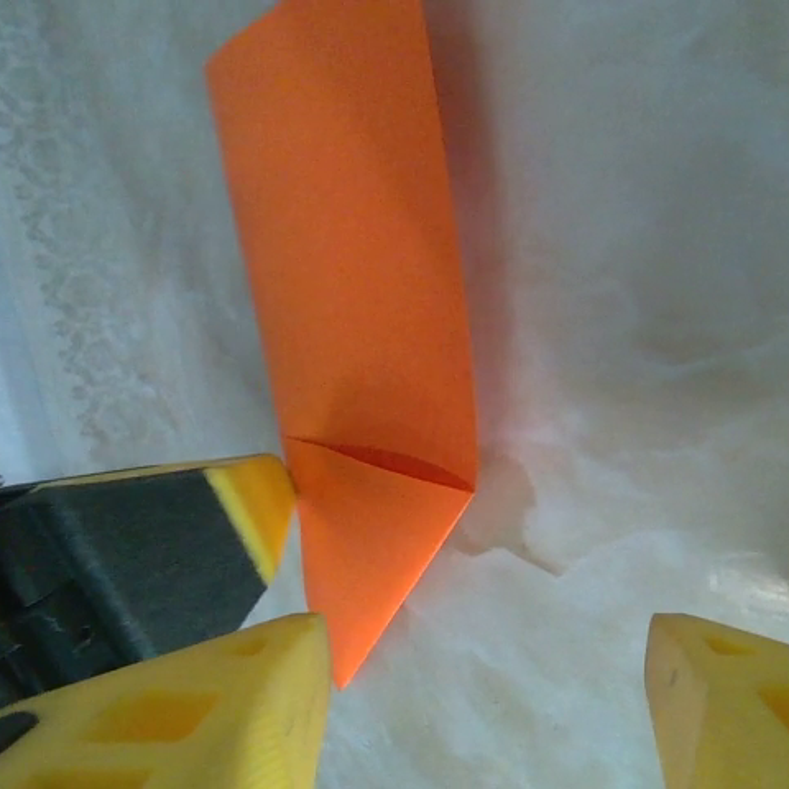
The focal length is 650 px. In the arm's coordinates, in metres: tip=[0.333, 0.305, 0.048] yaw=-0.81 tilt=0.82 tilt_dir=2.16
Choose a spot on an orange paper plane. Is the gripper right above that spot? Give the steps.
Orange paper plane: pixel (322, 89)
Going straight down, the gripper lands at: (637, 549)
Error right in the picture ≈ -0.083 m
Error up in the picture ≈ 0.084 m
Picture right, in the arm's axes = (cos(yaw), sin(yaw)) = (cos(-0.81), sin(-0.81)) = (0.689, -0.724)
Picture up, in the arm's axes = (-sin(yaw), cos(yaw)) = (0.724, 0.689)
Move = error right × picture right + error up × picture up = -0.083 × (0.689, -0.724) + 0.084 × (0.724, 0.689) = (0.004, 0.118) m
Goal = tip + move = (0.333, 0.305) + (0.004, 0.118) = (0.337, 0.423) m
Distance to move = √(0.004² + 0.118²) = 0.118 m
Lined up (within 0.02 m)? 0.118 ≥ 0.02, so no
